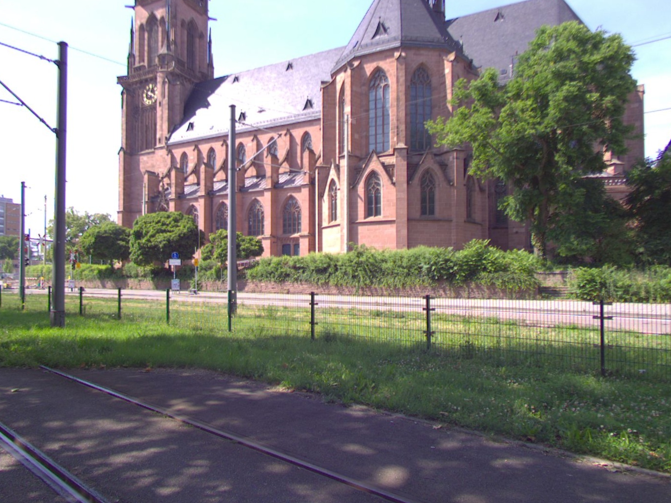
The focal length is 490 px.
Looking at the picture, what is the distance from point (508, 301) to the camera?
2897cm

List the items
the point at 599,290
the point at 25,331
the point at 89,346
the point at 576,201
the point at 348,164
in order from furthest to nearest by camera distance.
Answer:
the point at 348,164 > the point at 576,201 > the point at 599,290 > the point at 25,331 > the point at 89,346

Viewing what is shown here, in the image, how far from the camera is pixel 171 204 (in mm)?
63201

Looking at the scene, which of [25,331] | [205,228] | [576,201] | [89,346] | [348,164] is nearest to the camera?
[89,346]

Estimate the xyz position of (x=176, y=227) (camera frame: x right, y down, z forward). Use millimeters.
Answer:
(-16160, -2409, 48182)

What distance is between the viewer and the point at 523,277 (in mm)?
29568

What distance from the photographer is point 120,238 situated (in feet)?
182

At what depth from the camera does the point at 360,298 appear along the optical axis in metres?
35.0

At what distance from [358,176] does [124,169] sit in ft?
157

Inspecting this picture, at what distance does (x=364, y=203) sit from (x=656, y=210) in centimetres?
2009

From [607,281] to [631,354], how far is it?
20996 mm

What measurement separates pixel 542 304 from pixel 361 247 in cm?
1351

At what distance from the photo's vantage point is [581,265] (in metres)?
33.2

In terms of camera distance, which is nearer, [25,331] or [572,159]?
[25,331]

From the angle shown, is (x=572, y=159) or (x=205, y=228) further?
(x=205, y=228)

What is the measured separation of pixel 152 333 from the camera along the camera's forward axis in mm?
11897

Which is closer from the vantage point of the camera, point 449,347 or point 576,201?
point 449,347

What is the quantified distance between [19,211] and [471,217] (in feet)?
115

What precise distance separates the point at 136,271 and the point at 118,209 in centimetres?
2672

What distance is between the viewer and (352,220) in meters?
42.4

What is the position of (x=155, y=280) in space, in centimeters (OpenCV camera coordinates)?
(-1892, 294, 4947)

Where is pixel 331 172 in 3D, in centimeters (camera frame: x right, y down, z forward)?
(-43, -704, 4493)

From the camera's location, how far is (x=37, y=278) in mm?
66224
